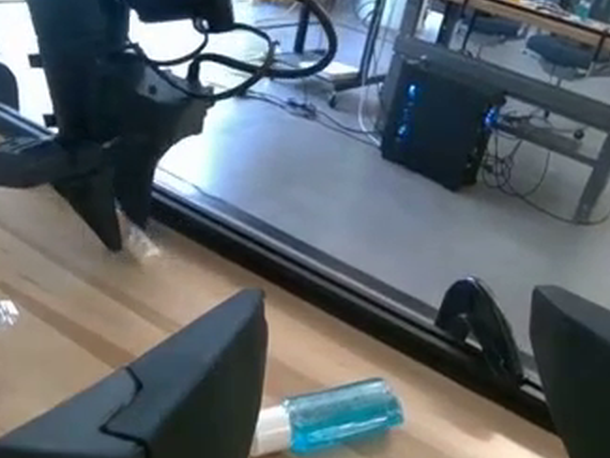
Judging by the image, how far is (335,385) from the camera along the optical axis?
0.39 metres

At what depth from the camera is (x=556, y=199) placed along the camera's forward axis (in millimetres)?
3162

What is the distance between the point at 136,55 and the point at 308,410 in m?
0.25

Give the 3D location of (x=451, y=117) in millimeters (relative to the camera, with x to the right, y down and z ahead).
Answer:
(742, -563, 2985)

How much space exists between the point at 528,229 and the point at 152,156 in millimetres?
2640

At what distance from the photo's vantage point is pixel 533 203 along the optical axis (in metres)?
3.06

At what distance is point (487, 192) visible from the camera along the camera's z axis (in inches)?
121.18

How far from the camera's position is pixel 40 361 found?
0.36 meters

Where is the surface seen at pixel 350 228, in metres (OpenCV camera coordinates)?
(0.190, -0.006, 2.474)

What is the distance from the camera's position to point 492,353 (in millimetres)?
401

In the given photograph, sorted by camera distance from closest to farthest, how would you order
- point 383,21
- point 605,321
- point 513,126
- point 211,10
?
point 605,321 < point 211,10 < point 513,126 < point 383,21

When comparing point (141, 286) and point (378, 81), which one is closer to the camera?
point (141, 286)

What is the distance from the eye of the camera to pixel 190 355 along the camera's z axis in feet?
0.26

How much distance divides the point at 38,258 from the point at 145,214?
0.258 feet

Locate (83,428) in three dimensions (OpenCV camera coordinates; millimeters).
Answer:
(-22, 20, 62)

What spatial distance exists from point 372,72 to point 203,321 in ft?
13.76

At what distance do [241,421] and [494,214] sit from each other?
292.7 cm

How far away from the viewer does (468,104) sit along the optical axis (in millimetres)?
2922

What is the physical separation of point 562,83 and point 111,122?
11.629ft

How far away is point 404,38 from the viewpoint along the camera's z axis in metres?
3.25

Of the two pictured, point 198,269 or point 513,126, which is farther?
point 513,126

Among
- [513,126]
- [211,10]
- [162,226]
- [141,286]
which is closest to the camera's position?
[211,10]

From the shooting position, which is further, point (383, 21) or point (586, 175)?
point (383, 21)
